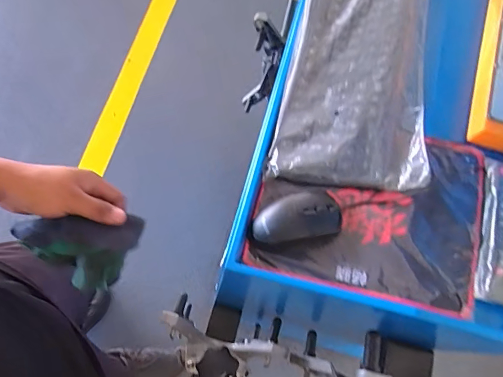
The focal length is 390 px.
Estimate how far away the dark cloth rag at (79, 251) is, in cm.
44.7
